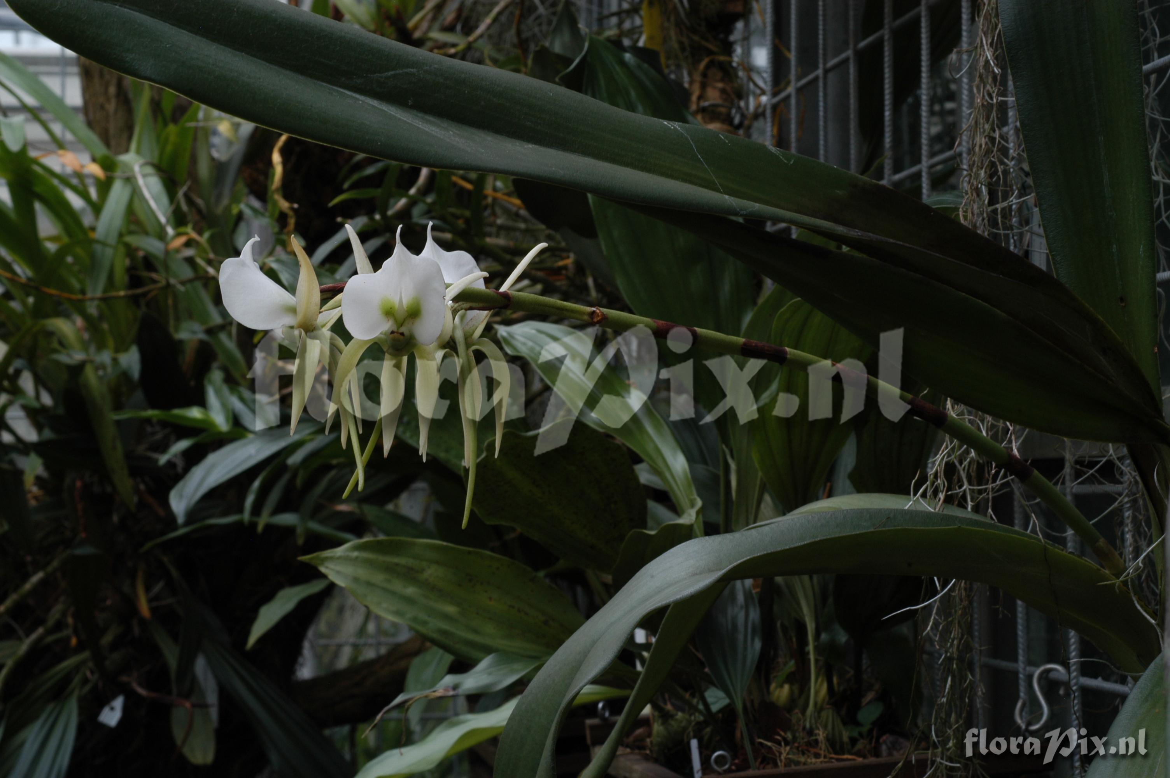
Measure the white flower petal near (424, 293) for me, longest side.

5.5 centimetres

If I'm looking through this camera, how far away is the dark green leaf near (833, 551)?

70.9 centimetres

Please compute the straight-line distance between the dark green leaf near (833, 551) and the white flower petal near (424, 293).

29.0 centimetres

